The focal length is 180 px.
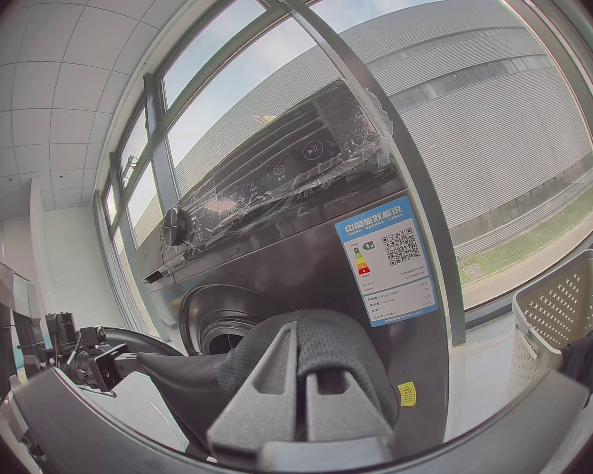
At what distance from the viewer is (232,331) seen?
0.258 m

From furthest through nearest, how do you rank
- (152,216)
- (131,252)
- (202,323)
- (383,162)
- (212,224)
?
1. (131,252)
2. (152,216)
3. (202,323)
4. (212,224)
5. (383,162)

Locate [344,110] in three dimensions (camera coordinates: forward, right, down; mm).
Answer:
(133, 42, -110)

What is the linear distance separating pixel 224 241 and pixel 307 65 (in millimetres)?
1059

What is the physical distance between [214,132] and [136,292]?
276.0 centimetres

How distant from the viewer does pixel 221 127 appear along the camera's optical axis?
103.5cm

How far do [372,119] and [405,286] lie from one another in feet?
0.484

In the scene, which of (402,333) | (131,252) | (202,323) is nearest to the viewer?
(402,333)

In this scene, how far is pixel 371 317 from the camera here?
0.161 metres

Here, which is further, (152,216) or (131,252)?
(131,252)

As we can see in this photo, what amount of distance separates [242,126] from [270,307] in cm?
110.4

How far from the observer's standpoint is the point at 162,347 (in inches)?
12.17

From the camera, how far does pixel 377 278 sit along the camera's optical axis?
15.2 cm

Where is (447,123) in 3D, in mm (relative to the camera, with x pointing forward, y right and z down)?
(498, 603, -448)

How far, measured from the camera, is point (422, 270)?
135 millimetres

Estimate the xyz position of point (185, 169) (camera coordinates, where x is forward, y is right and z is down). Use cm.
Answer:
(124.7, -89.5, -53.8)

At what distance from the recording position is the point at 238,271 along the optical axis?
0.217 metres

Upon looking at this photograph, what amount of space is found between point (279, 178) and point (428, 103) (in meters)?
0.814

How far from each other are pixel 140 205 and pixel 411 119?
260.1 cm

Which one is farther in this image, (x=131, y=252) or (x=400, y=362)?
(x=131, y=252)

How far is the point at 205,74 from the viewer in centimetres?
95.4

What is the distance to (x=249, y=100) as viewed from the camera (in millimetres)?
915

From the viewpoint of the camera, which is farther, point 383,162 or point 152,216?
point 152,216
